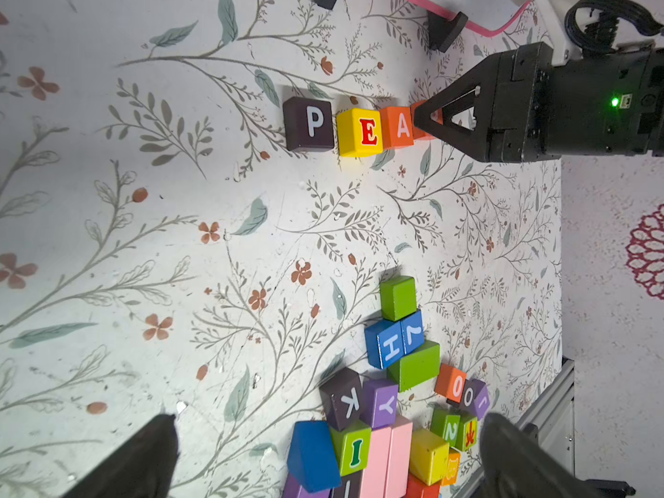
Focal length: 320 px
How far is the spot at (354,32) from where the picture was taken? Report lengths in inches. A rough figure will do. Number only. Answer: 10
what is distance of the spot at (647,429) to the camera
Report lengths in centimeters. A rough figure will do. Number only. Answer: 54
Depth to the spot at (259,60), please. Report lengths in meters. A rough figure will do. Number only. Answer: 0.21
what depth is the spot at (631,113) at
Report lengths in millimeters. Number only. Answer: 177
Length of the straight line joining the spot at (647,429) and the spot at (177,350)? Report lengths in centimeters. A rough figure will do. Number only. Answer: 78
